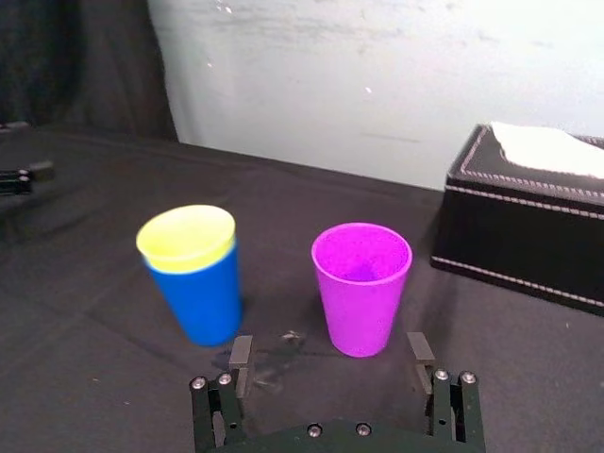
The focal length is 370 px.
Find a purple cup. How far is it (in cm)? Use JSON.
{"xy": [360, 284], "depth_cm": 21.6}
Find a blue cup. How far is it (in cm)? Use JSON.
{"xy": [203, 297], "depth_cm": 24.7}
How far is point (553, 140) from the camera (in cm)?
29.5
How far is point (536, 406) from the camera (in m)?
0.232
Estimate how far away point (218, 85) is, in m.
0.877
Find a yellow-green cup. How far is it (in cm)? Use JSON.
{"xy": [186, 237], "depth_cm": 28.2}
